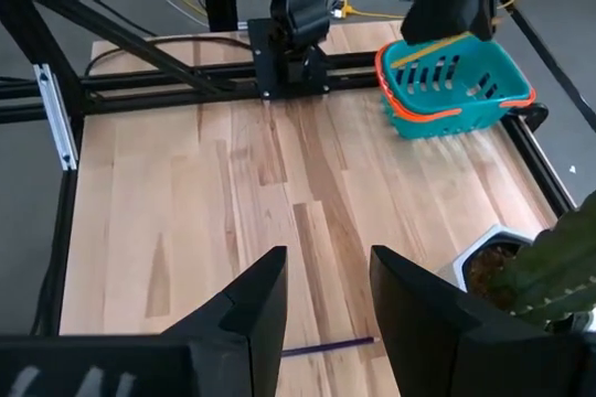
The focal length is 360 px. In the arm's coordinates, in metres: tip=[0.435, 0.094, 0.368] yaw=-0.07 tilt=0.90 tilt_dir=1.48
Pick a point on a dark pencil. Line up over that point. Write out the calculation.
Dark pencil: at (327, 345)
Where the gripper would land: (299, 375)
Gap right in the picture ≈ 0.035 m
Gap up in the picture ≈ 0.035 m
Picture right, in the arm's axes = (cos(yaw), sin(yaw)) = (cos(-0.07), sin(-0.07)) = (0.998, -0.070)
Picture up, in the arm's axes = (-sin(yaw), cos(yaw)) = (0.070, 0.998)
Move = gap right · picture right + gap up · picture up = 0.035 · (0.998, -0.070) + 0.035 · (0.070, 0.998) = (0.037, 0.032) m
New position = tip + move = (0.435, 0.094) + (0.037, 0.032) = (0.472, 0.126) m
Distance to move = √(0.037² + 0.032²) = 0.049 m
Already lined up (within 0.02 m)? 0.049 ≥ 0.02, so no
